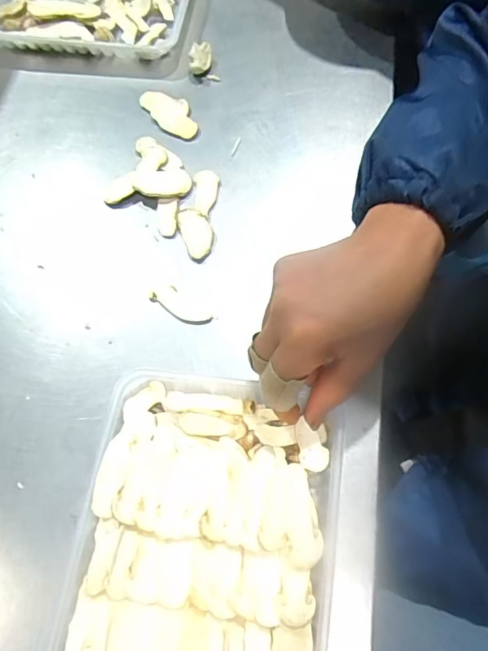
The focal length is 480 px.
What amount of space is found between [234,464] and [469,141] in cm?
24.4

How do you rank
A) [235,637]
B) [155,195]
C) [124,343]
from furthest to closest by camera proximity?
[155,195] > [124,343] > [235,637]

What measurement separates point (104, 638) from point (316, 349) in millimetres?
202

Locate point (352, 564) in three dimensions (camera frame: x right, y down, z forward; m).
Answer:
(0.075, 0.164, 0.316)

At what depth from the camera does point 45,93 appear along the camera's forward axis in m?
0.505

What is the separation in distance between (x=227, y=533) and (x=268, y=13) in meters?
0.512

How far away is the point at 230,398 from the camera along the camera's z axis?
13.30 inches

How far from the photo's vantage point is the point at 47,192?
1.472ft

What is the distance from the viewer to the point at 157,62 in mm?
501

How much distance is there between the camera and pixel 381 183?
0.961ft

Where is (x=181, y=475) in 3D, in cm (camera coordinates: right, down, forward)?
(-3.8, 9.6, 30.6)

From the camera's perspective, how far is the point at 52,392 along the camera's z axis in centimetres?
37.3

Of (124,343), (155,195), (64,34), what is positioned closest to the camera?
(124,343)

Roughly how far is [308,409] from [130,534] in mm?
133

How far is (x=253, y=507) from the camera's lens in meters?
0.289

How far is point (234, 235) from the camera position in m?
0.418

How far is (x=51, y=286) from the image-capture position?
0.411 metres

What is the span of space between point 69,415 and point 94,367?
0.040 metres

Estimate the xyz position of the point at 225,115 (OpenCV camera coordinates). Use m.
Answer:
(-0.015, -0.197, 0.464)

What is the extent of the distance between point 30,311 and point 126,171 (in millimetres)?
148

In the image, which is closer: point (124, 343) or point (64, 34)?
point (124, 343)

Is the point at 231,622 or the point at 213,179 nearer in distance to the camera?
the point at 231,622
